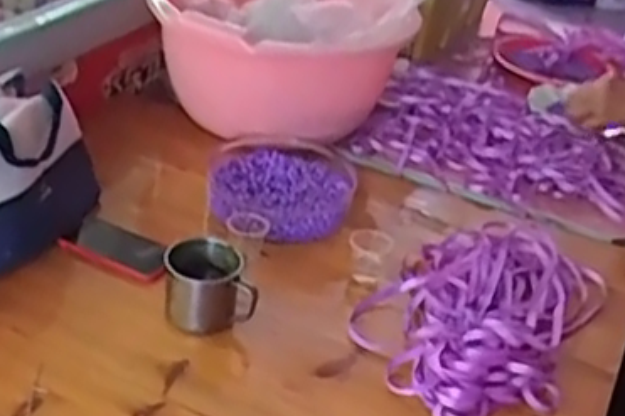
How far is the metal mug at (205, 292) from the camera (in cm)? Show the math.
Edge pixels: (209, 236), (209, 334)
True span: about 11.2 cm
Span in the image = 334 - 236 = 98 px
Focal length: about 960 px
Distance from the camera = focal length * true span / span in the image = 960 * 11.2 / 98 = 109.7 cm
